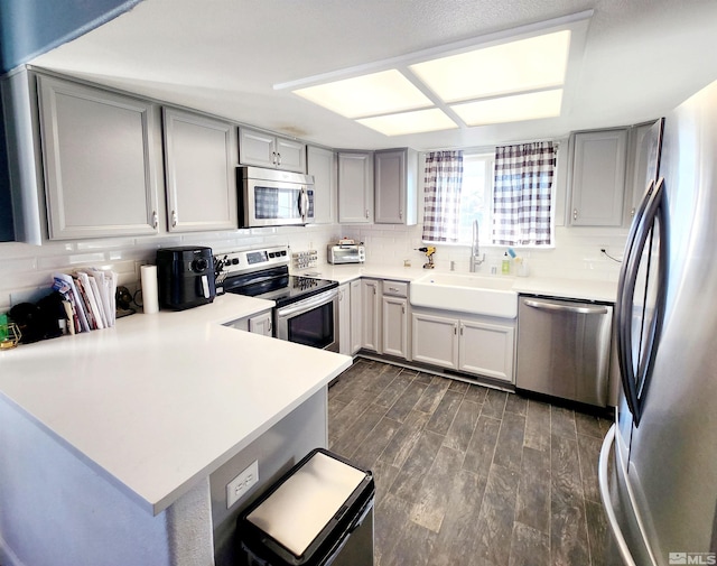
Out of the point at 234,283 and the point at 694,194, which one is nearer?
the point at 694,194

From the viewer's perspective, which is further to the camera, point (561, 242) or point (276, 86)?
point (561, 242)

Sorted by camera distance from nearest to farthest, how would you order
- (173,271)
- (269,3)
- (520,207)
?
(269,3)
(173,271)
(520,207)

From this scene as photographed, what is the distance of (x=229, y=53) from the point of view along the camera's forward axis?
60.7 inches

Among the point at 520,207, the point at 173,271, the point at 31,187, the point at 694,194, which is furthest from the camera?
the point at 520,207

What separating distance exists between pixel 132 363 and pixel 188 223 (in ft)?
3.66

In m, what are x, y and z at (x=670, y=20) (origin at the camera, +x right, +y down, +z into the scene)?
(1.08, -0.91, 1.31)

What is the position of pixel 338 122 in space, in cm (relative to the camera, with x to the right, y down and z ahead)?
(-14, -113, 267)

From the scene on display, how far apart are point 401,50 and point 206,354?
4.86 feet

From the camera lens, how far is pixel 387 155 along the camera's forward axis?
3826 millimetres

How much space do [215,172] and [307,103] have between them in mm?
786

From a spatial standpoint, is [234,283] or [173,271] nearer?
[173,271]

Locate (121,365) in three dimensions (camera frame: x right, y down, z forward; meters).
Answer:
(-0.94, 0.33, 1.50)

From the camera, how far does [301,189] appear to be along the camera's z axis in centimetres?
320

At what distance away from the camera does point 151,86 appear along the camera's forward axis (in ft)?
6.31

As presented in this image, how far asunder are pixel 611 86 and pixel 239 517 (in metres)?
2.53

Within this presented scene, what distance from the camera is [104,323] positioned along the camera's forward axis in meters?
1.99

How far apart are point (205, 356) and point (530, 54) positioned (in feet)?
6.04

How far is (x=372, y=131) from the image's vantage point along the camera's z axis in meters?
2.97

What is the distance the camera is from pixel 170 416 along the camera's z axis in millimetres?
1128

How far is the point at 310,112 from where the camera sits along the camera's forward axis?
7.91 feet

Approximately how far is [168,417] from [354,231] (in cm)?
350

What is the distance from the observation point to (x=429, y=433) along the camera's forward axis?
262cm
